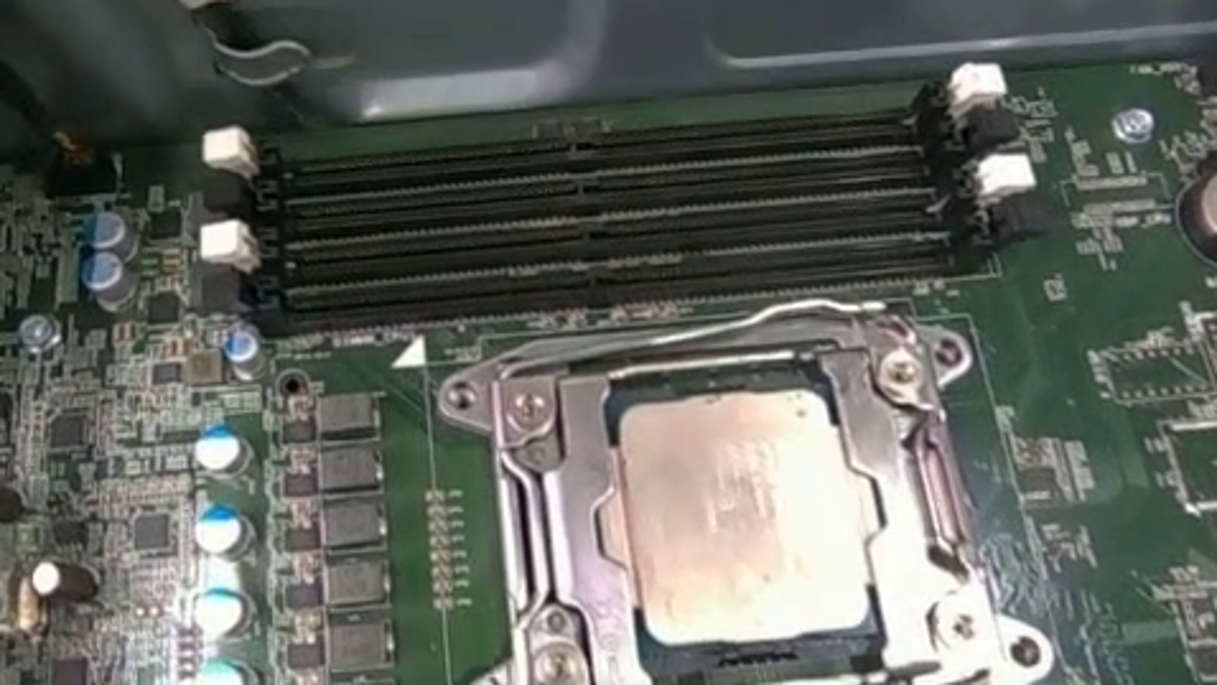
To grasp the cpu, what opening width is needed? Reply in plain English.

Probably around 4.3 centimeters.

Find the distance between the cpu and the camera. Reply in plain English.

Roughly 18.0 centimeters from the viewpoint.

